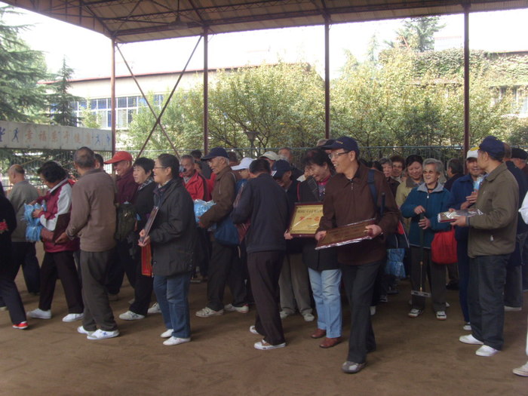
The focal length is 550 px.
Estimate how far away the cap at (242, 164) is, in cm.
545.0
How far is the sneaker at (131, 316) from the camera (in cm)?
528.2
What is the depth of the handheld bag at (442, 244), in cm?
522.0
